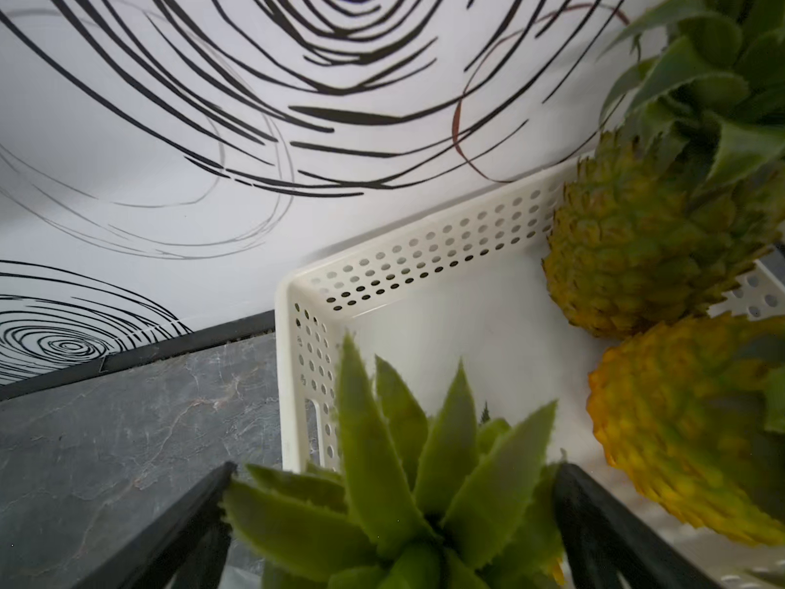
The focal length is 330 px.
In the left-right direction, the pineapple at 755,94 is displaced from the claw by 12.5 centimeters to the right.
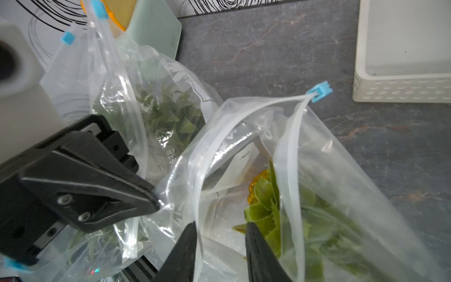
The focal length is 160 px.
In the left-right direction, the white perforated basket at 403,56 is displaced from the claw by 31.5 centimeters to the right.
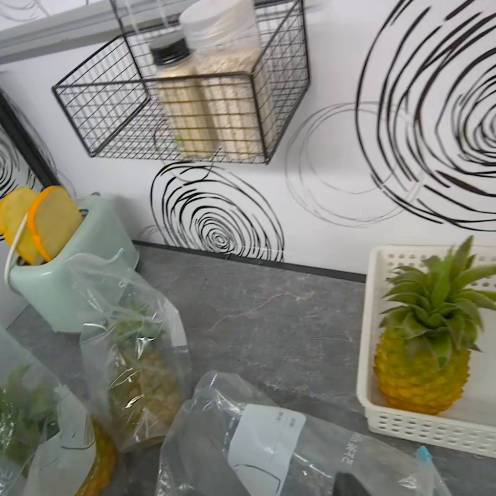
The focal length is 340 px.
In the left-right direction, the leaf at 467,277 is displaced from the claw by 20.6 centimeters to the right.
